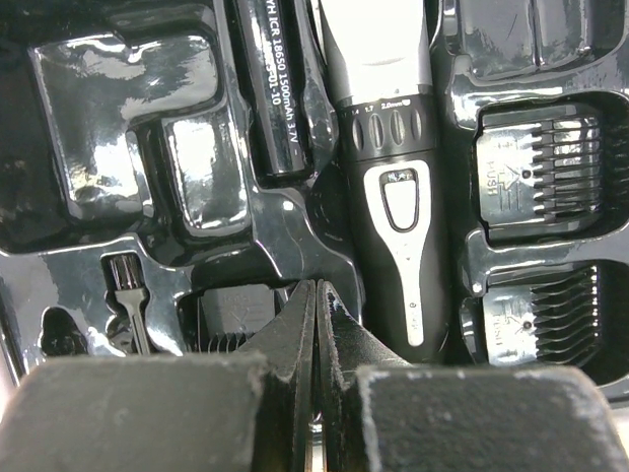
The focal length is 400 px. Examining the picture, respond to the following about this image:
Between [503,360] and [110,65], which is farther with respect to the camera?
[110,65]

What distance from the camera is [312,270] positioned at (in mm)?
152

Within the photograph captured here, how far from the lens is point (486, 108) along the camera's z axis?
0.463 ft

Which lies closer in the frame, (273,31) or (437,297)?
(273,31)

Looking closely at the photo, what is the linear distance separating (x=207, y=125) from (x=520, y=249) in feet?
0.459

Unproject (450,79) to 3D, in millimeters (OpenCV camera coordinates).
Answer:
(48, -55, 140)

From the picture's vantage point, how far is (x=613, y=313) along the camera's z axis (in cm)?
15.6

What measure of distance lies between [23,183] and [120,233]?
0.174 feet

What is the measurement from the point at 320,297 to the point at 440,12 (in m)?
0.113

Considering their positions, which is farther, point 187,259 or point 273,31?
point 187,259

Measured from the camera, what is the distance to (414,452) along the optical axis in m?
0.029

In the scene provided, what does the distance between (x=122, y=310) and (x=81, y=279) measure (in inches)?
0.75

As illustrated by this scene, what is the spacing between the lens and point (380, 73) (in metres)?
0.141

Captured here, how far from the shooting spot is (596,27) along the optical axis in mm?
143

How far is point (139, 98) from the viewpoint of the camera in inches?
7.40

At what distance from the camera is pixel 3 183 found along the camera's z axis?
158 millimetres

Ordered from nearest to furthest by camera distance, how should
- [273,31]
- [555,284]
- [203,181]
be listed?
[273,31] → [555,284] → [203,181]

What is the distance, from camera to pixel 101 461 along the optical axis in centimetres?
2.9

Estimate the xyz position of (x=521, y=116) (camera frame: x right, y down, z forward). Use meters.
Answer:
(0.075, -0.043, 0.143)

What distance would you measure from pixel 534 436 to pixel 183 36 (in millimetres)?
194

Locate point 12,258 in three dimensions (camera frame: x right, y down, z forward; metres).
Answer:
(-0.116, 0.009, 0.153)

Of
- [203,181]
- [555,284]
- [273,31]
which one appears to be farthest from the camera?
[203,181]

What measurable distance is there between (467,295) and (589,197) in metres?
0.059
